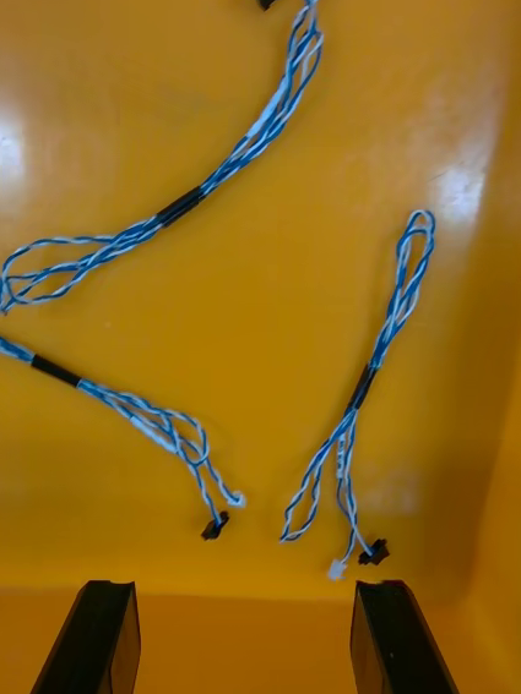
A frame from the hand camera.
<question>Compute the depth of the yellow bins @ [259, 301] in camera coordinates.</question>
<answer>Approximately 186 mm</answer>
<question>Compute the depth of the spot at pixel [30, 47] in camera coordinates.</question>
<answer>Approximately 163 mm</answer>
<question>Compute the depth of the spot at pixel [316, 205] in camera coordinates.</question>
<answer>Approximately 179 mm</answer>
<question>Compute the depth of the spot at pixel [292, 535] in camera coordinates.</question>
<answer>Approximately 209 mm</answer>
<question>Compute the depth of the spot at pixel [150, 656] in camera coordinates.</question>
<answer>Approximately 185 mm</answer>
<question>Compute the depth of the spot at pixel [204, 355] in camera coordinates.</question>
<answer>Approximately 189 mm</answer>
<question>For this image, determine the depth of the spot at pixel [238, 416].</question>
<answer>Approximately 196 mm</answer>
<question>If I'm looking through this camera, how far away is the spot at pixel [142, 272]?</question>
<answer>Approximately 181 mm</answer>
